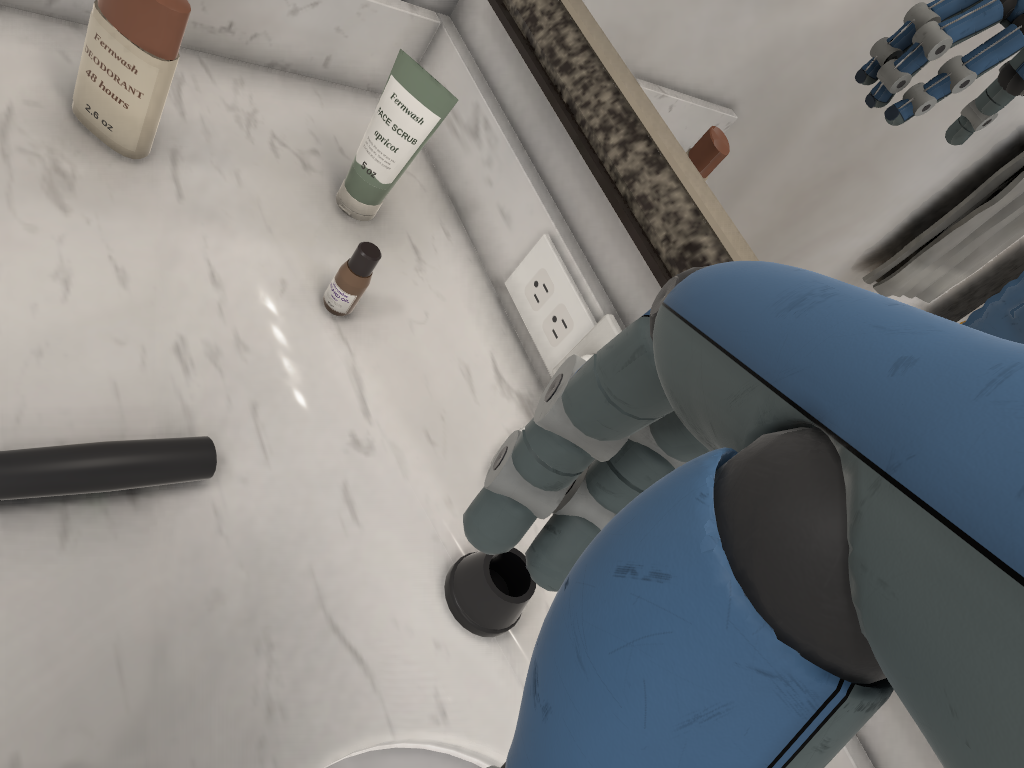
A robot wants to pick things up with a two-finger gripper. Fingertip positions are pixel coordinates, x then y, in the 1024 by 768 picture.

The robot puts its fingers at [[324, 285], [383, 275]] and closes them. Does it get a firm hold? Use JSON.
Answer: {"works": true}

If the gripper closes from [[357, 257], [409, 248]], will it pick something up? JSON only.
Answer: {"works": false, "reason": "misses"}

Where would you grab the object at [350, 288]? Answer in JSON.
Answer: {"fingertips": [[326, 262], [379, 294]]}

